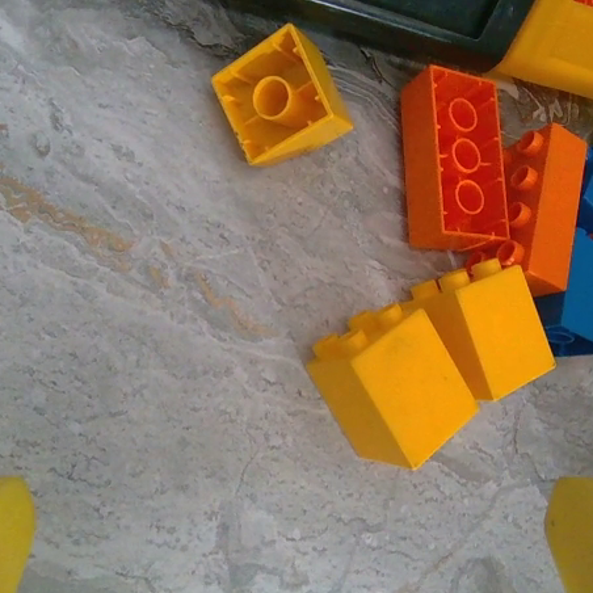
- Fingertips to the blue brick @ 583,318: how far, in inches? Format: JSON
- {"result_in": 5.8}
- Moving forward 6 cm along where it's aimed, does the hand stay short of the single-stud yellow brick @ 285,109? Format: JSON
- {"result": true}
